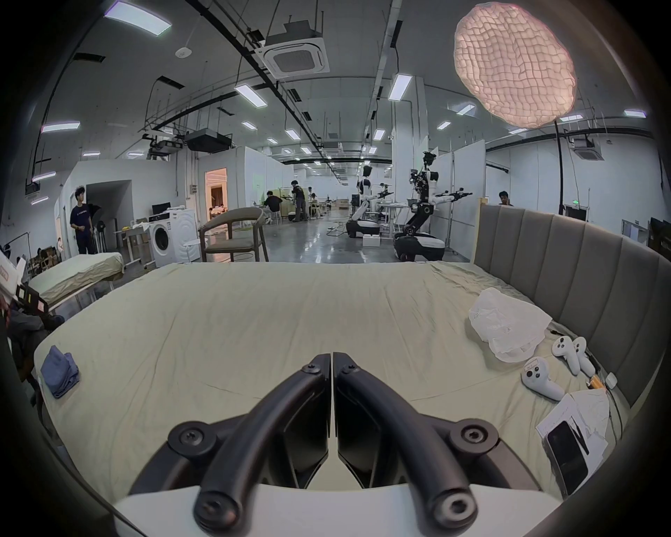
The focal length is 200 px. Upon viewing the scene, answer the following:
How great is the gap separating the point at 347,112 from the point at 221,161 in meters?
5.25

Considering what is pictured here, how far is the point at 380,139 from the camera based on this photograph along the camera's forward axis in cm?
628.3

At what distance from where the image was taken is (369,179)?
3.94m

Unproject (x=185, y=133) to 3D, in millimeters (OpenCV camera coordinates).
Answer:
(-5511, -4978, 4742)

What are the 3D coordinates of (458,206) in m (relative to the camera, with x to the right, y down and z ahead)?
(2.003, -1.019, 2.756)

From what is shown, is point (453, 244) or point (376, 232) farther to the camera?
point (376, 232)

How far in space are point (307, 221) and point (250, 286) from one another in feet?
21.56

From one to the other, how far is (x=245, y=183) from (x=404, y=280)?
7305mm

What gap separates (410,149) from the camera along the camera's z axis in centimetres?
504.5

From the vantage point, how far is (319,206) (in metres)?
7.34

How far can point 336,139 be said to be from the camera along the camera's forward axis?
7173 millimetres

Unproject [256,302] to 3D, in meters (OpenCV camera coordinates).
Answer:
(-0.261, 0.110, 0.613)

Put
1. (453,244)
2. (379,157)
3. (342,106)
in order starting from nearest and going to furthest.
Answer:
(453,244)
(342,106)
(379,157)

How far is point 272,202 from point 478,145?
6.12 meters

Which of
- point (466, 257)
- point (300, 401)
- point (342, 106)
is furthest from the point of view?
point (342, 106)

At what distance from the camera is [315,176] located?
7278 millimetres

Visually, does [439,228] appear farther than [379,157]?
No

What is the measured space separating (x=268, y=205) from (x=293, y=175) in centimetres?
185.2

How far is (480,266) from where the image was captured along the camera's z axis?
0.90m

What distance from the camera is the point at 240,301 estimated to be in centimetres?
61.7

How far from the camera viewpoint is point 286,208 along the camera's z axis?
6.89m

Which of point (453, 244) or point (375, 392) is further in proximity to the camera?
point (453, 244)

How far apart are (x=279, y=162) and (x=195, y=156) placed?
3.59 metres
